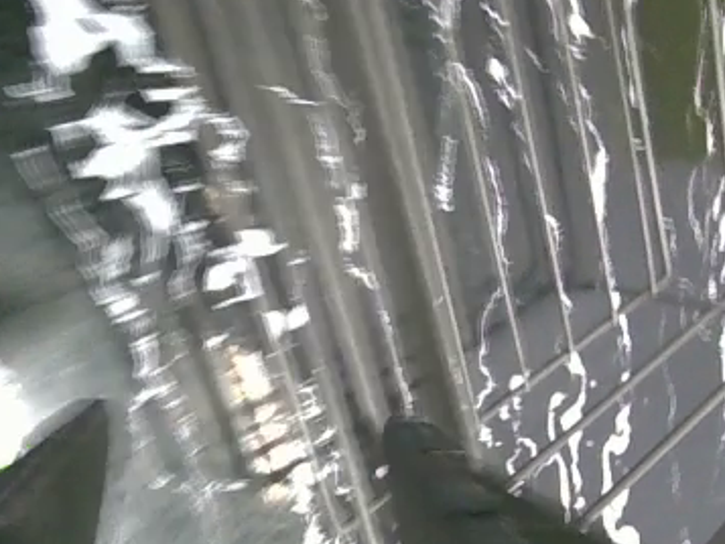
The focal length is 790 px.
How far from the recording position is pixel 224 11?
0.784ft

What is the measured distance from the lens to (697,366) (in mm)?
453

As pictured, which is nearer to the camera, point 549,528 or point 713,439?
point 549,528

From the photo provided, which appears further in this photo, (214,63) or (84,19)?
(214,63)

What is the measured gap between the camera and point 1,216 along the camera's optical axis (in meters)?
0.197

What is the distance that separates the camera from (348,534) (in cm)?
28.8

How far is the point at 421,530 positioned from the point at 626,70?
315 millimetres

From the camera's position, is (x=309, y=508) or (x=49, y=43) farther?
(x=309, y=508)

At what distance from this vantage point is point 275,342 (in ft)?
0.852

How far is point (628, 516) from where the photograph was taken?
0.419 meters

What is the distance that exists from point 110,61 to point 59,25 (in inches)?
0.65

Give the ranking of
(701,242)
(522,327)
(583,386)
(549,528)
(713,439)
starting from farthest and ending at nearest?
(713,439)
(701,242)
(583,386)
(522,327)
(549,528)

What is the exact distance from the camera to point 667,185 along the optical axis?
0.415 meters

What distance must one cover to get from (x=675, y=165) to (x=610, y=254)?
68mm

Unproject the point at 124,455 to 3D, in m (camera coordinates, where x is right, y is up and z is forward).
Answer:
(-0.071, -0.055, 0.226)

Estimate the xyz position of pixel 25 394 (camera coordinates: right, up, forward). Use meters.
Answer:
(-0.092, -0.033, 0.204)

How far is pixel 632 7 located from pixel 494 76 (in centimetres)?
10.1

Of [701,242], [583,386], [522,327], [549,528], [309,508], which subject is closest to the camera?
[549,528]

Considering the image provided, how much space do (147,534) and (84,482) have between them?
12.4cm

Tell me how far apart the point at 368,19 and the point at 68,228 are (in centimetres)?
12.9

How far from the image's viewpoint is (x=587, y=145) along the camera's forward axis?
0.368 metres

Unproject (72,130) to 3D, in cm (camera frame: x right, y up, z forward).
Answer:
(-7.9, 3.8, 20.9)

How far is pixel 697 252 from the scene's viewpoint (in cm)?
44.1
